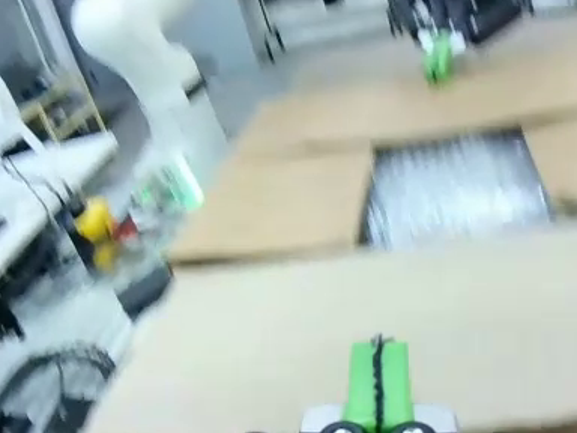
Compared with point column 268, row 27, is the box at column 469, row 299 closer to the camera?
yes
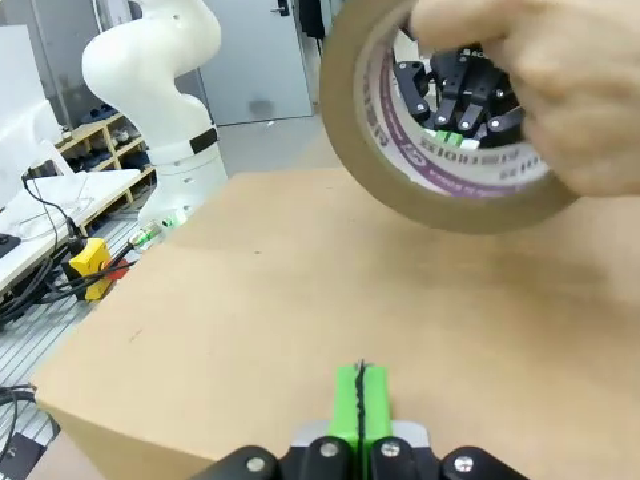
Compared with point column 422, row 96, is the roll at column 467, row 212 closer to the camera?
yes
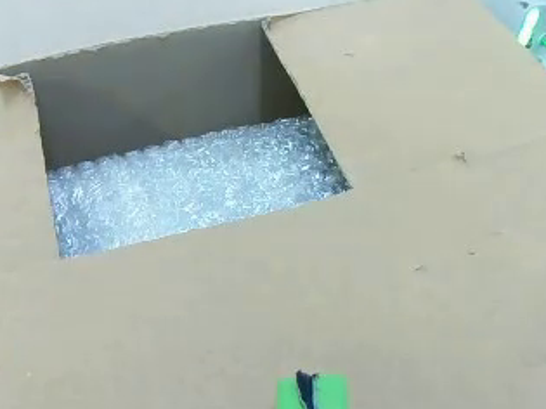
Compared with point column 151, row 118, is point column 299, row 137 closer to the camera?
yes
